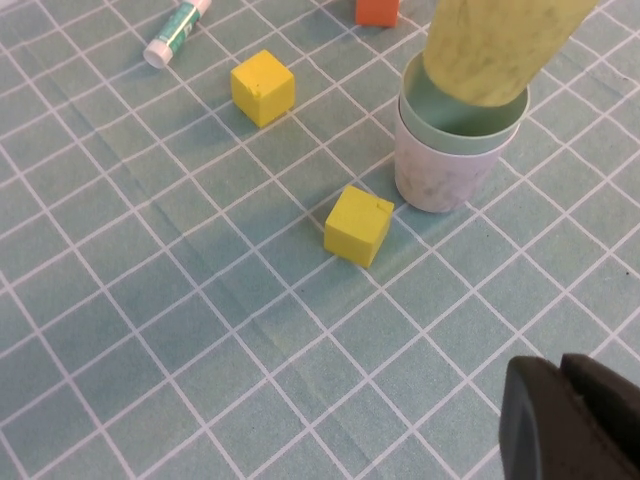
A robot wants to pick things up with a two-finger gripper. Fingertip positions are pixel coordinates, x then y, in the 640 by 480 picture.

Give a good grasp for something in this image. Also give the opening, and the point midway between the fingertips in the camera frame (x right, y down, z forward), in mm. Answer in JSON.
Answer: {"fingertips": [[216, 96], [312, 102]], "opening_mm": 76, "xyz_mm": [-45, -115, 479]}

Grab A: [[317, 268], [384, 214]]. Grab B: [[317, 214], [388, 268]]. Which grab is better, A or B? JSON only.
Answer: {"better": "B", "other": "blocked"}

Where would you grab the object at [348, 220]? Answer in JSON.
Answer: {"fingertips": [[308, 219], [400, 264]]}

